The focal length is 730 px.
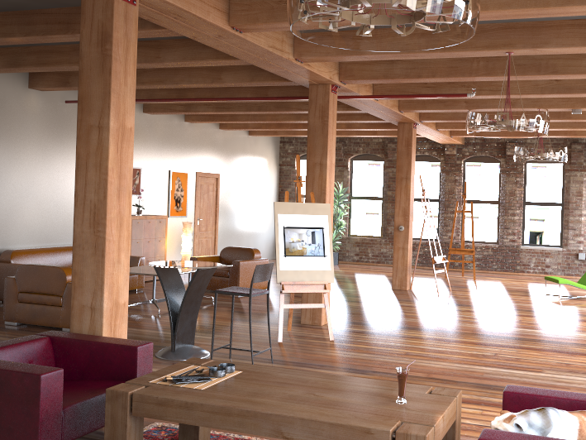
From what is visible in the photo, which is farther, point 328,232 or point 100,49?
point 328,232

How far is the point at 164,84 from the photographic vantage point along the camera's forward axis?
402 inches

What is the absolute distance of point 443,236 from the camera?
58.9ft

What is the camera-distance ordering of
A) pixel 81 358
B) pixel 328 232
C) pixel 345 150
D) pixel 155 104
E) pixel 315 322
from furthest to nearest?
1. pixel 345 150
2. pixel 155 104
3. pixel 315 322
4. pixel 328 232
5. pixel 81 358

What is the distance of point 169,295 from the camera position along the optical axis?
7.34 m

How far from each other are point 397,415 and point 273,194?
1588 cm

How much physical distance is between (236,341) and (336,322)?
1892 millimetres

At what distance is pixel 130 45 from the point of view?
541cm

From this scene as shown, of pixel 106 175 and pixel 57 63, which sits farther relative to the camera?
pixel 57 63

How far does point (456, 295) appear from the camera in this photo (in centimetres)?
1288

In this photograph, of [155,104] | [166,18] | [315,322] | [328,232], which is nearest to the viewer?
[166,18]

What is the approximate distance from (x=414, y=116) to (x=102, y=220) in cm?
862

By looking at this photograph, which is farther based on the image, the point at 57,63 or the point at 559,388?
the point at 57,63

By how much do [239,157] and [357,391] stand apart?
13779 mm

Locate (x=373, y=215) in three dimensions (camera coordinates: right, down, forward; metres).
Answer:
(2.09, -0.12, 18.82)

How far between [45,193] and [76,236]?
6.68m

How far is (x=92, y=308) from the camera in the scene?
209 inches

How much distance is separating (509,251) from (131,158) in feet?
44.3

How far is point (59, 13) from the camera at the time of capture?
285 inches

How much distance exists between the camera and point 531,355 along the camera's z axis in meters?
7.87

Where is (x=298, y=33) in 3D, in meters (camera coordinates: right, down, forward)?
(0.03, -0.82, 3.22)

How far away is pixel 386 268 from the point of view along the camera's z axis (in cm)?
1783

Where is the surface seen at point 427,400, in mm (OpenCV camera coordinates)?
(719, 962, 3893)
